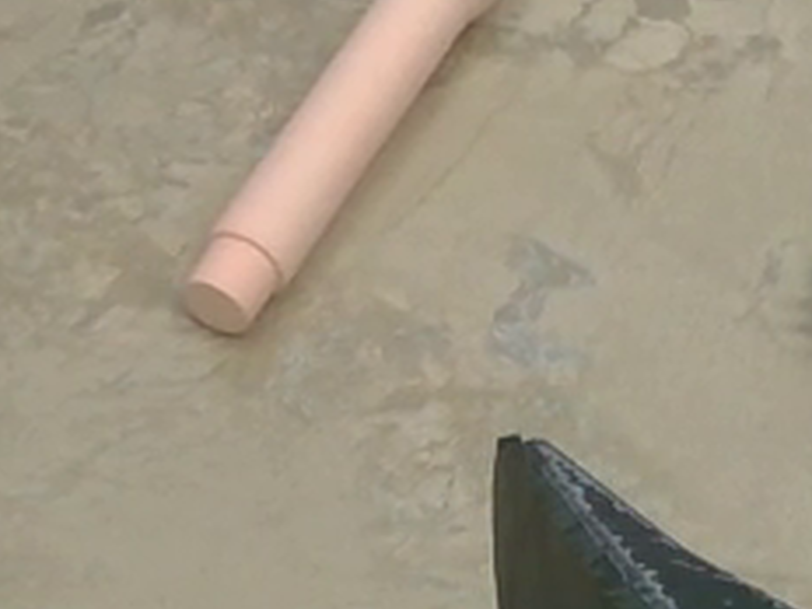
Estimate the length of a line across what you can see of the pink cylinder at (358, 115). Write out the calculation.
Real span ≈ 3.1 cm
Endpoints: (316, 87), (389, 136)
Apparent span = √((389 - 316)² + (136 - 87)²) = 88 px
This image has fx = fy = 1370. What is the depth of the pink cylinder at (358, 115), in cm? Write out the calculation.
Distance = focal length × real span / apparent span = 1370 × 3.1 / 88 = 48.3 cm
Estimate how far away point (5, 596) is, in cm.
38.6
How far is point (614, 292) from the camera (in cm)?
47.7
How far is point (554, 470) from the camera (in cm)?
12.8
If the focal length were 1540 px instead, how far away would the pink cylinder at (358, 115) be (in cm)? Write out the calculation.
Distance = focal length × real span / apparent span = 1540 × 3.1 / 88 = 54.2 cm
